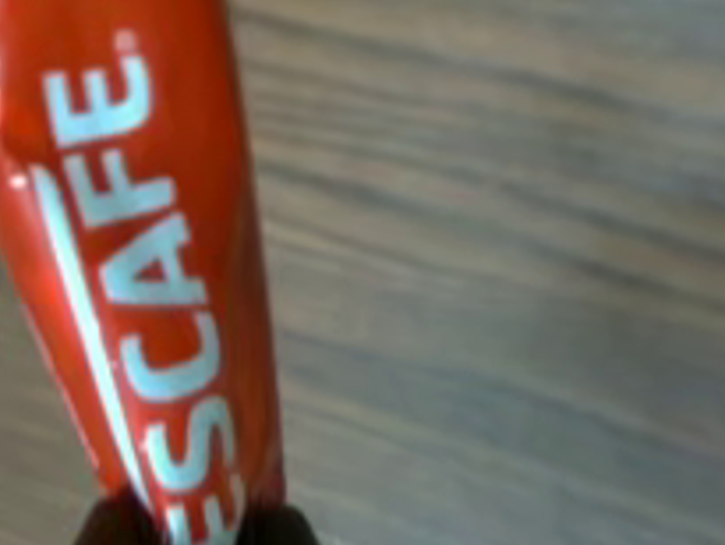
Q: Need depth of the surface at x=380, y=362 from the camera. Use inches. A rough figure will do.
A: 10 inches
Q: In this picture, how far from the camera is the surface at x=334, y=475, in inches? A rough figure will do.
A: 10 inches
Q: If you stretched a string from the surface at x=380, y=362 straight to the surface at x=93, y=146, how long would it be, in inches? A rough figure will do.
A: 7 inches
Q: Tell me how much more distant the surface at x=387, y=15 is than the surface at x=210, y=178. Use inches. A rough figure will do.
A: 6 inches
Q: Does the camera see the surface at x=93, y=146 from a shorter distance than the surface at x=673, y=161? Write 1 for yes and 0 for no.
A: 1
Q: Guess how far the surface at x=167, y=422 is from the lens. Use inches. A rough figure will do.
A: 3 inches
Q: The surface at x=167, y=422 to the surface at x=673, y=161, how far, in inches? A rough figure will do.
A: 6 inches
